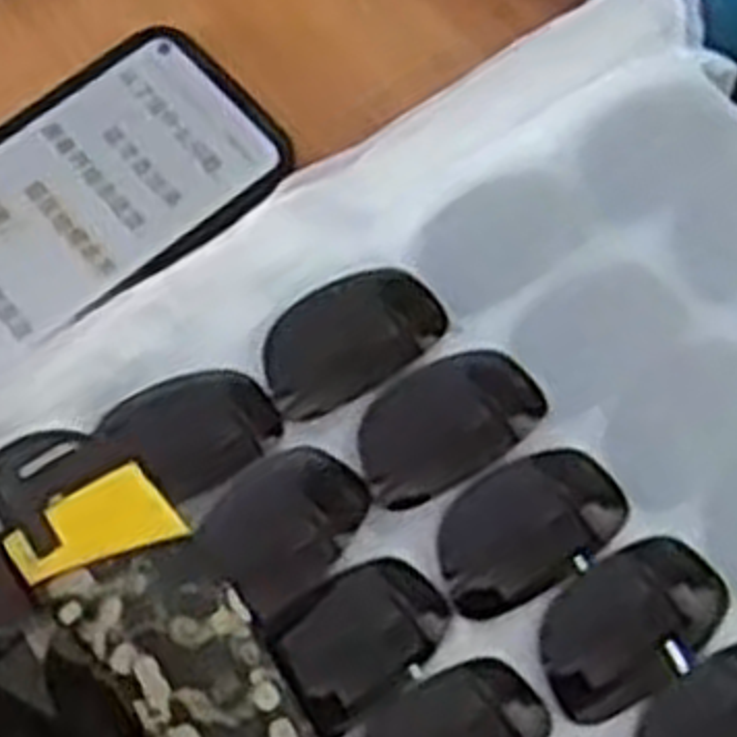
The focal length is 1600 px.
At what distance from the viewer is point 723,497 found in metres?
0.45

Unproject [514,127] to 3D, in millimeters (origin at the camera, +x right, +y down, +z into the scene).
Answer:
(43, -72, 478)

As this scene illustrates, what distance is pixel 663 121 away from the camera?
49.4 centimetres

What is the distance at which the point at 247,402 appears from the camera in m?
0.47

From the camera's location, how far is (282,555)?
448mm

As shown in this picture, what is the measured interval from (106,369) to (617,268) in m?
0.15

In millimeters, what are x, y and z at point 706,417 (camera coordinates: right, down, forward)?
(93, 13, 456)

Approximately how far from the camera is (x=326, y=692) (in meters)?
0.44

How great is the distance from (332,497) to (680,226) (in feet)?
0.43

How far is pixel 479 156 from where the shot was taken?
0.47 meters

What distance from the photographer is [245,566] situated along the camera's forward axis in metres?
0.44

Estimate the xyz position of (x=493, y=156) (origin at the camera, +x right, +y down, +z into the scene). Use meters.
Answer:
(0.037, -0.063, 0.475)

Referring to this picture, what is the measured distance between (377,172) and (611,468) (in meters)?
0.10

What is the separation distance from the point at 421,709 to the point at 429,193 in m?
0.14

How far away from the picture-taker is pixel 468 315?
45.9 cm

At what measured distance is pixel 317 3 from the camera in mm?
627

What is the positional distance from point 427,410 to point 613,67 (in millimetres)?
123

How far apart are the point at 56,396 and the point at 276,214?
0.08 m
